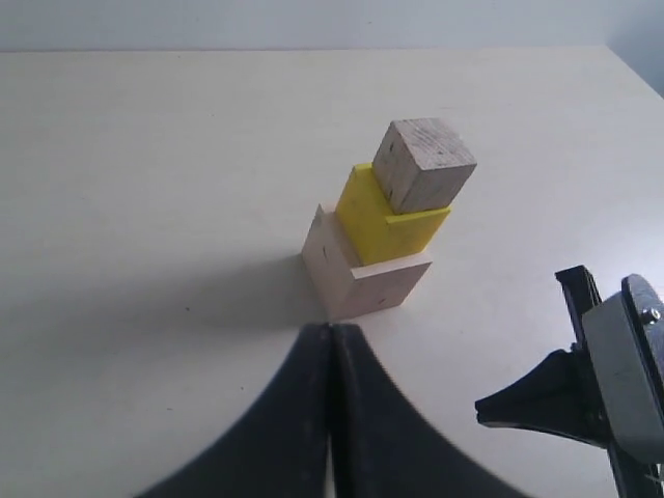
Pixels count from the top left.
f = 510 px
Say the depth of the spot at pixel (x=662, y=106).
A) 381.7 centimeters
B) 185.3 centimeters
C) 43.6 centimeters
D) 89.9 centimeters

D

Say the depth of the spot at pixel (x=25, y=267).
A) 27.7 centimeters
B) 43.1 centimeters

B

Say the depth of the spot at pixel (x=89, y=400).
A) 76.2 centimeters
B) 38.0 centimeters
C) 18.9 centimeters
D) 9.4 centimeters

B

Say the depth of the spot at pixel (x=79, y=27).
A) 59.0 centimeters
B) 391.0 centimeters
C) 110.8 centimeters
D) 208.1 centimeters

A

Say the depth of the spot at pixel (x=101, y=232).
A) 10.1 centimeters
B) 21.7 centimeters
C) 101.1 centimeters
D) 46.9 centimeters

D

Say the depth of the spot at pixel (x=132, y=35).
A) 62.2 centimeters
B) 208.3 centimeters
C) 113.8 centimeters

A

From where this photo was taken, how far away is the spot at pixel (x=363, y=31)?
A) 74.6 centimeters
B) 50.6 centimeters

A

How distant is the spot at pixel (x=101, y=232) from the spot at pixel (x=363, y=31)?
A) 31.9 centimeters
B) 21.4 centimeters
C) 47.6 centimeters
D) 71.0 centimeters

C

